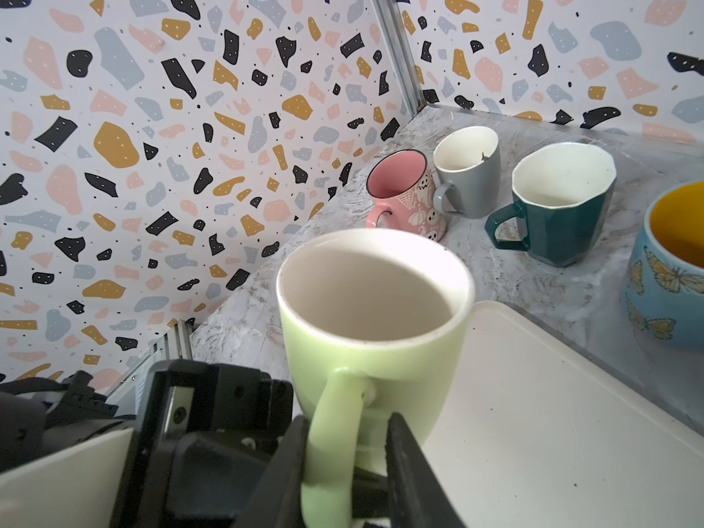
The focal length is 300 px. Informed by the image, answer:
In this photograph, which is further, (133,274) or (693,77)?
(133,274)

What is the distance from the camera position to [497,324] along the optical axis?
0.347 metres

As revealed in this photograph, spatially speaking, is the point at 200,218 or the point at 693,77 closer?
the point at 693,77

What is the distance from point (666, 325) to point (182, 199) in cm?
68.9

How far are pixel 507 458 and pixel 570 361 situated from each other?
4.22 inches

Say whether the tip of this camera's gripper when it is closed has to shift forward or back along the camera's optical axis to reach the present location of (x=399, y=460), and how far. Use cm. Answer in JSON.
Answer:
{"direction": "back", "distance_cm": 2.0}

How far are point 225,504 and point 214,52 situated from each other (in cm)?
60.6

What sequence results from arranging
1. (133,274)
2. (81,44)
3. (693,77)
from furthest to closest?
1. (133,274)
2. (81,44)
3. (693,77)

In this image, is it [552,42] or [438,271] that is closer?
[438,271]

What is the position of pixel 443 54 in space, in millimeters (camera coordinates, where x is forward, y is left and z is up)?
(577, -178, 382)

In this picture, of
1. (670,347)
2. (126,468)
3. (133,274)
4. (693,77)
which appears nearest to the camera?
(126,468)

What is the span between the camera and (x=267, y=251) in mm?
705

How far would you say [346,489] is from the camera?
0.081 meters

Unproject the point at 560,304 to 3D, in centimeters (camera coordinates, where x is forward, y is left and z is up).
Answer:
(33.2, -23.1, -4.2)

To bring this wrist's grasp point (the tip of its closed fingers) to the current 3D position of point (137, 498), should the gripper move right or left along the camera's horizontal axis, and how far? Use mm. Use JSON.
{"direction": "left", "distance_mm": 73}

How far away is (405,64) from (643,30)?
0.407 metres

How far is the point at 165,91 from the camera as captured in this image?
0.488 m

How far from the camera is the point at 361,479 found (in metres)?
0.100

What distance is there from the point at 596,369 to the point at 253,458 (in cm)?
31.6

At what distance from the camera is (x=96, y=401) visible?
0.683 feet

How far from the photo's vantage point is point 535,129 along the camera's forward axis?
0.488 metres

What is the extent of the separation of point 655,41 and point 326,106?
0.501 m

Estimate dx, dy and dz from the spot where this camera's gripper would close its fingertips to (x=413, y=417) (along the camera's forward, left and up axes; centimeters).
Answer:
(1.6, -2.5, -0.4)

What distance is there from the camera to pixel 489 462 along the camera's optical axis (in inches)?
11.17

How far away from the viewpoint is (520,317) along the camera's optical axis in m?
0.331

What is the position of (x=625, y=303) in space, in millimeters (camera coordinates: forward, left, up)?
(286, -261, -35)

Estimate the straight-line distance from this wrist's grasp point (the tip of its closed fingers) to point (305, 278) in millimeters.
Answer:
73
